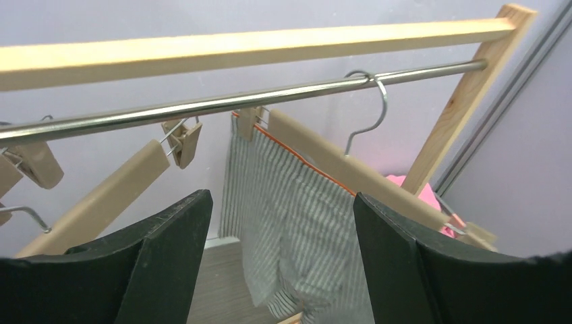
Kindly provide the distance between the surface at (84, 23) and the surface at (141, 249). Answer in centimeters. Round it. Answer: I'd say 41 centimeters.
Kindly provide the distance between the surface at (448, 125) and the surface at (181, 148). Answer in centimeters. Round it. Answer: I'd say 28 centimeters.
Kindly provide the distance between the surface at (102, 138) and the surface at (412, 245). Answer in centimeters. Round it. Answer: I'd say 51 centimeters.
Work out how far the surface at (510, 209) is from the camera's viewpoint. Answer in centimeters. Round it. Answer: That's 74 centimeters.
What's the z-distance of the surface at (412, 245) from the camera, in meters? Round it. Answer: Estimated at 0.08 meters.
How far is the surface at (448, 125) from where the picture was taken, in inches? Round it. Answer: 12 inches or so.
